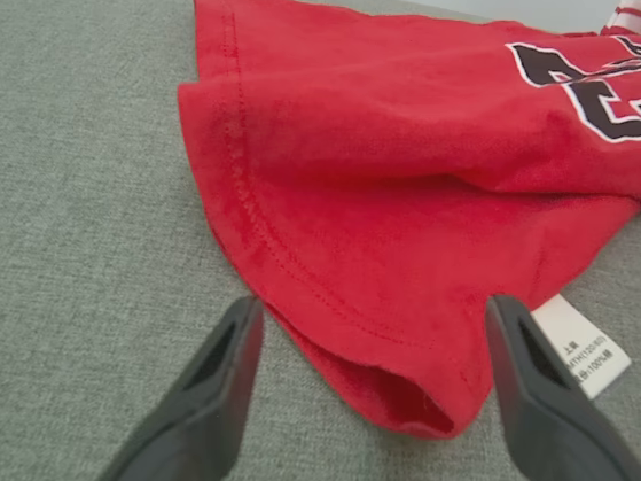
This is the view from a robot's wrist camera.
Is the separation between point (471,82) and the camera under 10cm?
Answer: nope
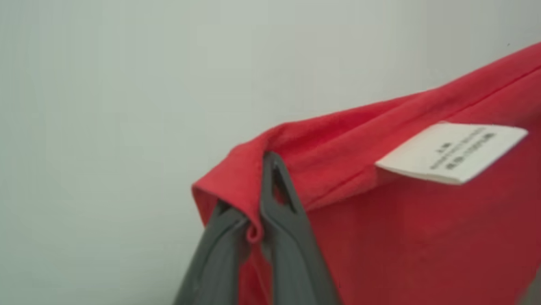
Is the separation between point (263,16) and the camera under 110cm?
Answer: yep
